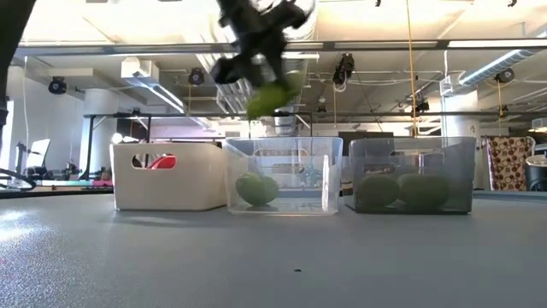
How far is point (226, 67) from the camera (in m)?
0.486
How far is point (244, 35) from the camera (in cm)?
42.0
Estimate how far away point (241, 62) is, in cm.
45.0
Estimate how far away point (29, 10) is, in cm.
41.8
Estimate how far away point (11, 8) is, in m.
0.390
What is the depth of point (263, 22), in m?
0.452
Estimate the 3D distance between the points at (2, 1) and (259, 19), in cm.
35.8
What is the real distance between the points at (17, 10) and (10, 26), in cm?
2.5
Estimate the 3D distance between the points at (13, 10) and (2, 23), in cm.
2.6
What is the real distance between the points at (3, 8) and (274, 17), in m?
0.372
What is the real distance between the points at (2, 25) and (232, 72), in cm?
31.8
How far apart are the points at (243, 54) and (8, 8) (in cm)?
32.7
